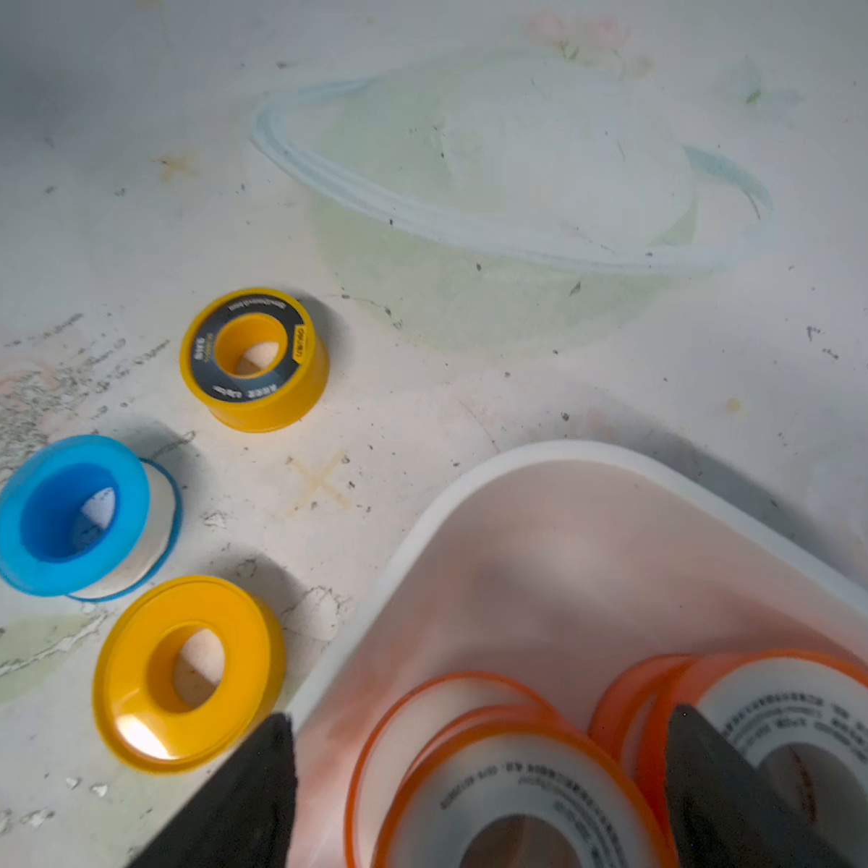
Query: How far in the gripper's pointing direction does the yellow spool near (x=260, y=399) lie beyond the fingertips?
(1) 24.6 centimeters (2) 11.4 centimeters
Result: 2
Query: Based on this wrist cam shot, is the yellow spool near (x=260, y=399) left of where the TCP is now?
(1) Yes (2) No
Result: 1
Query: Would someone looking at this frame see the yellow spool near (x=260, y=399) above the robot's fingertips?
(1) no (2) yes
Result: 2
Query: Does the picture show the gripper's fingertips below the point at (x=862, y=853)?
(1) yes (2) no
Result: 2
